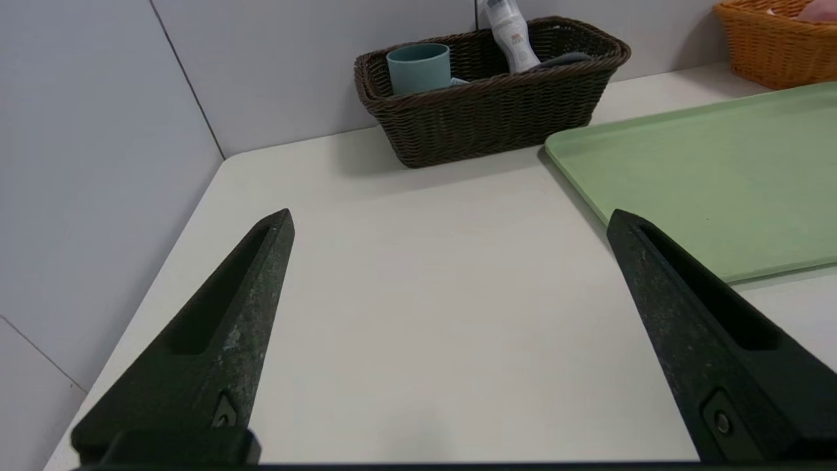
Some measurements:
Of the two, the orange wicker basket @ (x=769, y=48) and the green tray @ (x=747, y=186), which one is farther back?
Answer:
The orange wicker basket
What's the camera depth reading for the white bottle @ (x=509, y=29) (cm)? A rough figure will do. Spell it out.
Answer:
Fifty-two centimetres
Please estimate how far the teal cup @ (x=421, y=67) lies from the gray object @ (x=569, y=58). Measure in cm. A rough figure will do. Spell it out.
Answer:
Sixteen centimetres
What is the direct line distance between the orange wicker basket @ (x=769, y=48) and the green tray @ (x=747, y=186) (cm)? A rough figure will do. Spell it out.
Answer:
Twenty-seven centimetres
